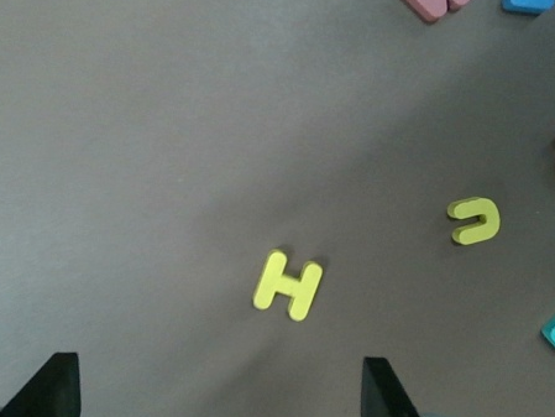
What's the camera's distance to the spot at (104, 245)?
roughly 24.8 cm

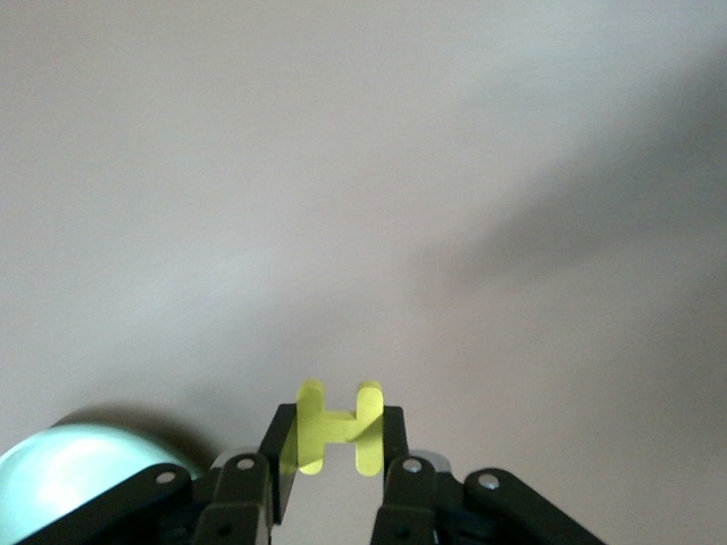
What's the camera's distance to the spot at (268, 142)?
roughly 28.1 cm

